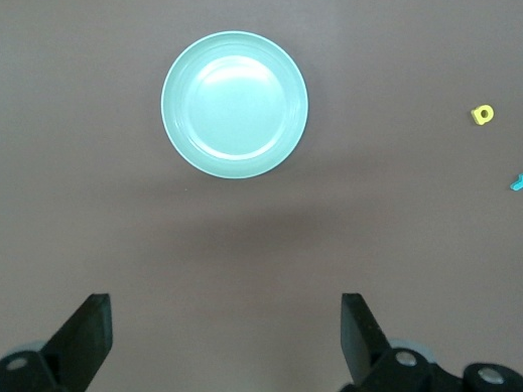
Input: How far should the end effector advance along its axis to be level with the green plate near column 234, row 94?
Output: About 38.8 cm.
Input: Compute the up-down displacement of the green plate from the gripper's pointing axis in the gripper's frame.
Output: 11.2 cm up.
